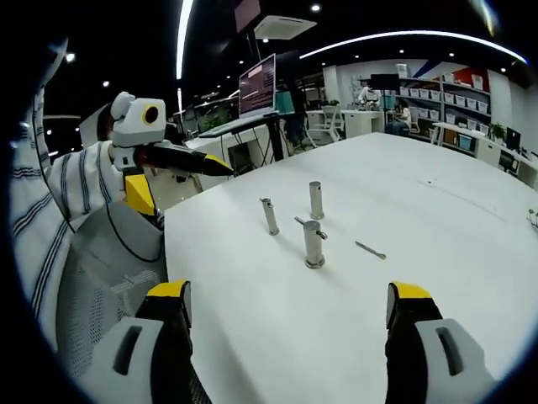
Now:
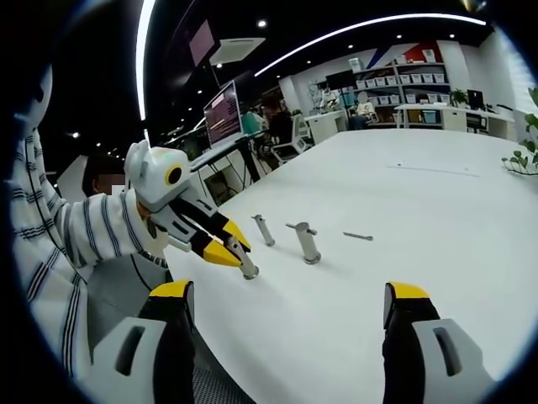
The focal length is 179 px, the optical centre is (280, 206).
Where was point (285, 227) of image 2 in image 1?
[293, 220]
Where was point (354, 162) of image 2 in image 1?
[383, 167]
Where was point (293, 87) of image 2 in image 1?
[336, 77]
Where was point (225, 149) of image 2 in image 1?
[252, 121]
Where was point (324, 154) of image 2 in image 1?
[352, 150]
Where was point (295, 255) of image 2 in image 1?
[297, 253]
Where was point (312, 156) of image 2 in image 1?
[339, 149]
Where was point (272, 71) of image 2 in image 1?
[318, 58]
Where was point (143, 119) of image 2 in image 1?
[178, 78]
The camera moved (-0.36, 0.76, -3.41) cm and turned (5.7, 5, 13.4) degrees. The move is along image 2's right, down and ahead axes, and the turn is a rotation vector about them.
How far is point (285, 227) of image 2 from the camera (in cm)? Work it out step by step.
Match in image 1: (293, 220)
Lens distortion: small
With the camera's turn undone = (293, 220) rotated by (-5.7, -5, -13.4) degrees = (283, 236)
Disparity in y = 236 − 227 = 9 px, too small to triangulate
Estimated depth ≈ 35.9 cm
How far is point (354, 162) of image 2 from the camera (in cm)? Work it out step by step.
Match in image 1: (383, 167)
Lens distortion: too large to triangulate
Estimated depth ≈ 54.1 cm
